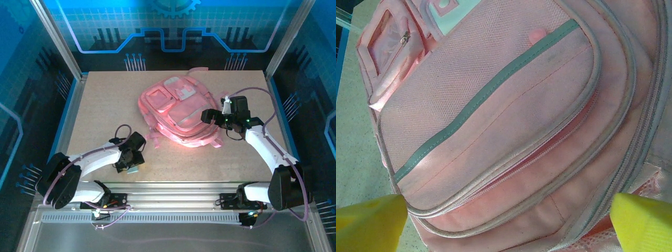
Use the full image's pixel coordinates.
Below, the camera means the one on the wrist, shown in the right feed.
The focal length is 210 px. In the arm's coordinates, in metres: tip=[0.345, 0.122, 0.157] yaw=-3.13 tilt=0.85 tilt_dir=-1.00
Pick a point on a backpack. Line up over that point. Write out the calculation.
Backpack: at (494, 105)
Spot straight below the gripper: (563, 191)
Error right in the picture ≈ -0.039 m
Error up in the picture ≈ 0.068 m
Picture right, in the arm's axes = (cos(yaw), sin(yaw)) = (cos(-3.13), sin(-3.13)) = (-1.000, -0.012)
Picture up, in the arm's axes = (-sin(yaw), cos(yaw)) = (0.012, -1.000)
Move = error right * picture right + error up * picture up = -0.039 * (-1.000, -0.012) + 0.068 * (0.012, -1.000) = (0.040, -0.068) m
New position = tip + move = (0.345, 0.122) + (0.040, -0.068) = (0.385, 0.054) m
Distance to move = sqrt(0.040^2 + (-0.068)^2) = 0.079 m
Already lined up (within 0.02 m)? 0.079 >= 0.02, so no
